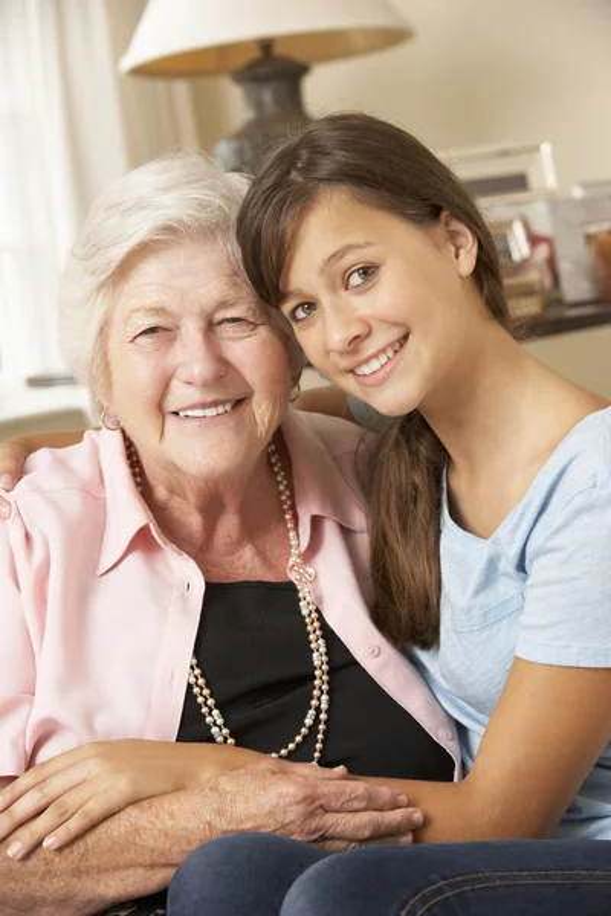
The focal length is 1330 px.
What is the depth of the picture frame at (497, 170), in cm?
304.5
